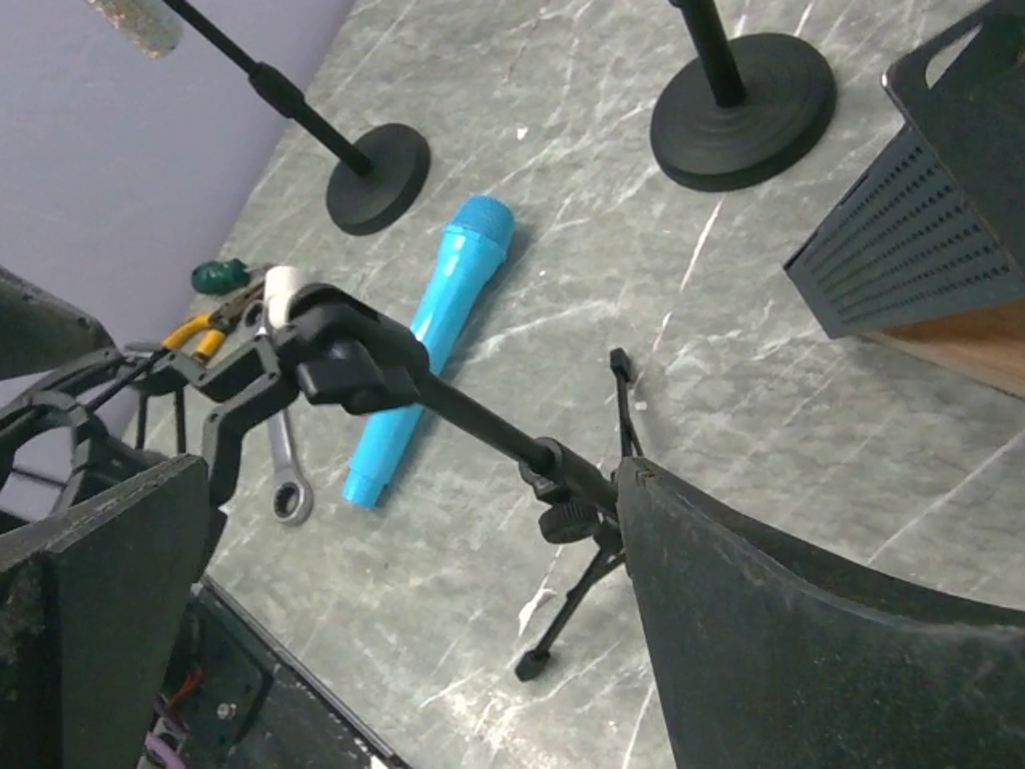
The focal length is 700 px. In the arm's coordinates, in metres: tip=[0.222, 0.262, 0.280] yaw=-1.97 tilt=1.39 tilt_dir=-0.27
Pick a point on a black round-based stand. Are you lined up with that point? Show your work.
Black round-based stand: pixel (745, 103)
Where the gripper would land if lowered vertically: (735, 623)
Gap right in the image ≈ 0.069 m
Gap up in the image ≈ 0.295 m
Image right, in the arm's axes = (cos(yaw), sin(yaw)) = (cos(-1.97), sin(-1.97)) = (-0.389, -0.921)
Image up, in the arm's axes = (-sin(yaw), cos(yaw)) = (0.921, -0.389)
Move = gap right × image right + gap up × image up = 0.069 × (-0.389, -0.921) + 0.295 × (0.921, -0.389) = (0.245, -0.178) m
Goal = tip + move = (0.222, 0.262) + (0.245, -0.178) = (0.467, 0.084) m
Distance to move = √(0.245² + (-0.178)²) = 0.303 m
Lined up (within 0.02 m)? 0.303 ≥ 0.02, so no
